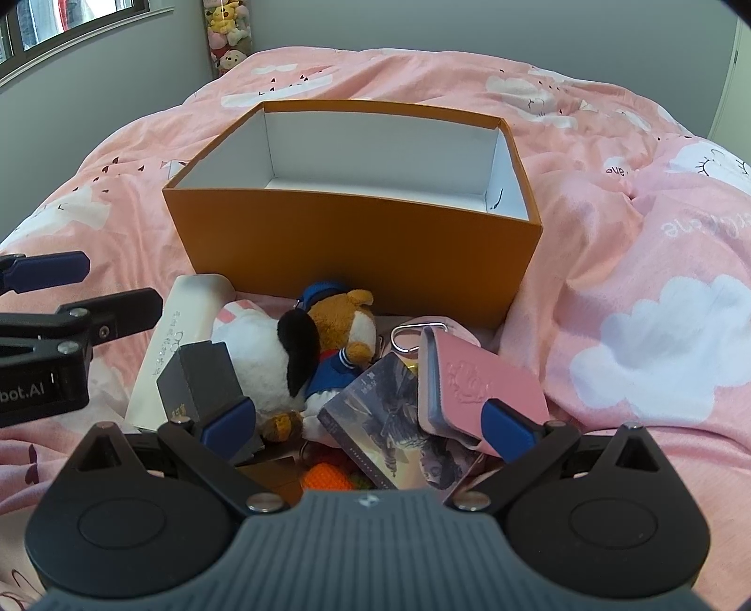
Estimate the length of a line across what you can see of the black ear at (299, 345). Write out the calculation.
True span ≈ 4.7 cm
Edge pixels: (293, 309), (306, 381)
Span in pixels = sqrt((306 - 293)^2 + (381 - 309)^2) = 73 px
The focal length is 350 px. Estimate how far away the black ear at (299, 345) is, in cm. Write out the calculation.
Depth = focal length * true span / span in pixels = 350 * 4.7 / 73 = 22.5 cm
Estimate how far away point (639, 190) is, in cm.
34.4
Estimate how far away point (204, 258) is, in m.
0.30
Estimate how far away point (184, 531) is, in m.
0.04
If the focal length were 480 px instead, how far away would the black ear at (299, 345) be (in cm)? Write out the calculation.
Depth = focal length * true span / span in pixels = 480 * 4.7 / 73 = 30.9 cm
